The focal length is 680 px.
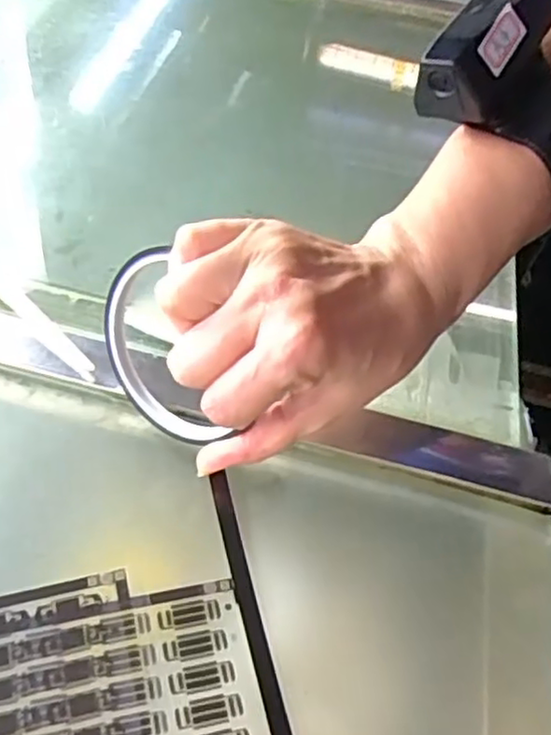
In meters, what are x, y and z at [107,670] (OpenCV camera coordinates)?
(-0.063, 0.113, 0.242)

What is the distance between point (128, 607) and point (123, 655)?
0.060ft

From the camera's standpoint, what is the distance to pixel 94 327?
35.7cm

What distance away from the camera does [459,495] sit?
0.323 meters

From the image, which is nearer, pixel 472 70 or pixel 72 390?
pixel 472 70

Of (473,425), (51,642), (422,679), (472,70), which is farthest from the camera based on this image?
(473,425)

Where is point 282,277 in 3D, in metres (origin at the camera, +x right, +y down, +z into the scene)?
(0.001, -0.032, 0.248)

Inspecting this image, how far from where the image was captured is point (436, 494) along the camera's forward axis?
322 mm

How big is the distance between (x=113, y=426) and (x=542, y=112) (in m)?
0.231

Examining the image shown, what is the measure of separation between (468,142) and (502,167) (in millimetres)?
21

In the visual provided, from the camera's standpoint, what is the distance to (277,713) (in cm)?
24.5

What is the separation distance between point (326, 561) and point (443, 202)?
16.6 centimetres

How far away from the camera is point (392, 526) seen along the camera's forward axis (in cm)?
31.8

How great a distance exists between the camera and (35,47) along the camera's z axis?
0.525 metres

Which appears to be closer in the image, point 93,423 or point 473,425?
point 93,423

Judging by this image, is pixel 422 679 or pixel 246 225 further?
pixel 422 679

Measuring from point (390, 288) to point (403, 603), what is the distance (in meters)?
0.146

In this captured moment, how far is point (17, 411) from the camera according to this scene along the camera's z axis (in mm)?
312

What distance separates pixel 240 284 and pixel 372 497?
12.8cm

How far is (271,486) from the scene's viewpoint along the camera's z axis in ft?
1.031

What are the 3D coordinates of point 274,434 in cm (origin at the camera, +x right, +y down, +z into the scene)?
(-0.2, 2.9, 28.0)

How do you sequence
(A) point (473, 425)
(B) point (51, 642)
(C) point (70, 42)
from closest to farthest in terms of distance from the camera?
1. (B) point (51, 642)
2. (A) point (473, 425)
3. (C) point (70, 42)

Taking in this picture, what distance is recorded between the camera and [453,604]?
1.021ft
